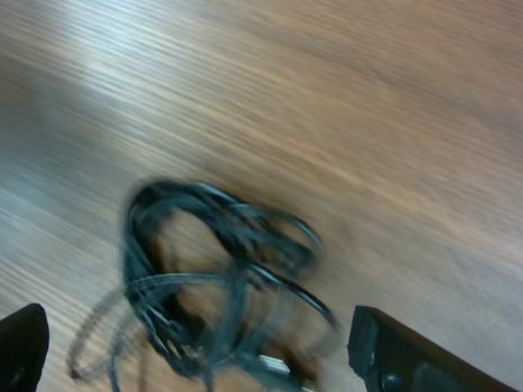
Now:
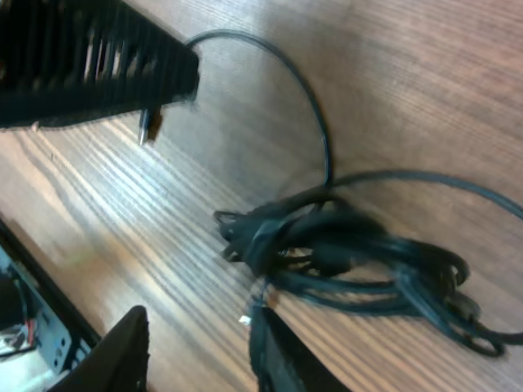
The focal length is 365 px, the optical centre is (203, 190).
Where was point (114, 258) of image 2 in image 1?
out of view
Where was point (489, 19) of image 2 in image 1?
[196, 75]
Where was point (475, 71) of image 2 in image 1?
[195, 123]
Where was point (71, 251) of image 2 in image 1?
out of view
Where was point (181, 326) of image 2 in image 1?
out of view
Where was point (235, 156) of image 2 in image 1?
[5, 224]
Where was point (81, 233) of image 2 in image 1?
out of view
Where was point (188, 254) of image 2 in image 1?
out of view
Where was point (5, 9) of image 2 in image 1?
moved
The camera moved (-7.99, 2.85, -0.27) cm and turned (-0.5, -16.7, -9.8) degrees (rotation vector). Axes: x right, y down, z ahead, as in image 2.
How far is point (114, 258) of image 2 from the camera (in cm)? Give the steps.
Same point in image 1: out of view, so can't triangulate
Estimated depth: about 35.2 cm
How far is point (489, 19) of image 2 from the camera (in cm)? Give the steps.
Same point in image 1: (196, 75)
Lens distortion: small
Corrected for the turn = (196, 75) rotated by (0.5, 16.7, 9.8) degrees = (326, 76)
Parallax in x = 326 - 489 = -163 px
Pixels from centre = 326 - 203 = 123 px
Depth = (focal length * move right - pixels from centre * move ahead) / parallax = (365 * (-7.99) - 123 * (-0.27)) / (-163) = (-2916.35 - (-33.21)) / (-163) = -2883.14 / (-163) = 17.7 cm
